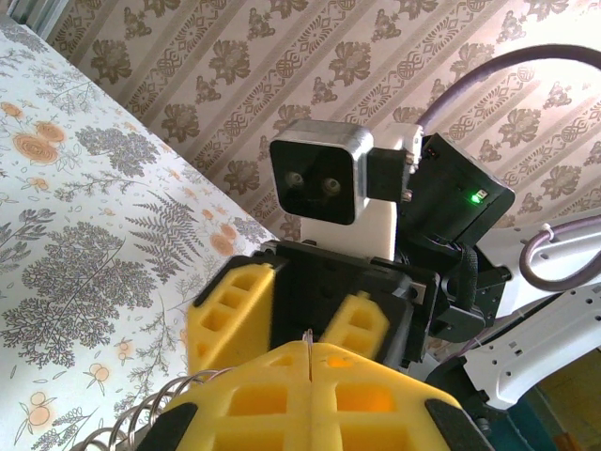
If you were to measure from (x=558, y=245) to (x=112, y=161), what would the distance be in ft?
1.588

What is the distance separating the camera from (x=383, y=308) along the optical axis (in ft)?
0.487

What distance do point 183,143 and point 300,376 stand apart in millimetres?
642

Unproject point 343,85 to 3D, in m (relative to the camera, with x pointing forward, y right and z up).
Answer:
(0.601, 0.065, 0.232)

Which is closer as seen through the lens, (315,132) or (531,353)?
(315,132)

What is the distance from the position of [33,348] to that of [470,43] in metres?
0.666

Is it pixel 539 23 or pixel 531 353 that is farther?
pixel 539 23

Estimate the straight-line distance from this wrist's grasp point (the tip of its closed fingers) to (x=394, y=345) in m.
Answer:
0.054

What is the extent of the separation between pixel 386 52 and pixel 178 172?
377 millimetres

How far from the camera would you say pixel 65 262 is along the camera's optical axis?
314 millimetres

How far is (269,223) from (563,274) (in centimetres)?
50.7

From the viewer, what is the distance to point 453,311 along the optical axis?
25.0 cm

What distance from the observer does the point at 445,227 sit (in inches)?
9.06

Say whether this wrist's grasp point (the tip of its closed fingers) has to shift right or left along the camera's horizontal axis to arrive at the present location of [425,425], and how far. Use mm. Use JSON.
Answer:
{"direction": "right", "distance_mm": 17}

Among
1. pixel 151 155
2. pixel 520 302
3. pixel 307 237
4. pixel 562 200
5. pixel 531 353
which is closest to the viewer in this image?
pixel 307 237

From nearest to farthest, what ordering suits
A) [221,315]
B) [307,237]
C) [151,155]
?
[221,315], [307,237], [151,155]

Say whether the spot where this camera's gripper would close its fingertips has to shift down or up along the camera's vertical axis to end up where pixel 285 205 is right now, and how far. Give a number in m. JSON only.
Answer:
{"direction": "up", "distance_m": 0.045}

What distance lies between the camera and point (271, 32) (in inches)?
22.43

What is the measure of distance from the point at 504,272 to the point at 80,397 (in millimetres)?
323

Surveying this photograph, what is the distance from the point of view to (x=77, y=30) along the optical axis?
0.576 m

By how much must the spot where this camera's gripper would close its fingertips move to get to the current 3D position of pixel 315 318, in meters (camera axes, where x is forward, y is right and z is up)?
(0.097, 0.004, -0.014)

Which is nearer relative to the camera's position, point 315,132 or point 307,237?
point 315,132

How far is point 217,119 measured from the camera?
63.1cm

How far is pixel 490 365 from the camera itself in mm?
432

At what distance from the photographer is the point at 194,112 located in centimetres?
62.7

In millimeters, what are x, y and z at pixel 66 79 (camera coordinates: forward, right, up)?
(499, -327, 202)

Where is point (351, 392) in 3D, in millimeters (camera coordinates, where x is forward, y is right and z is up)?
(71, 9, -32)
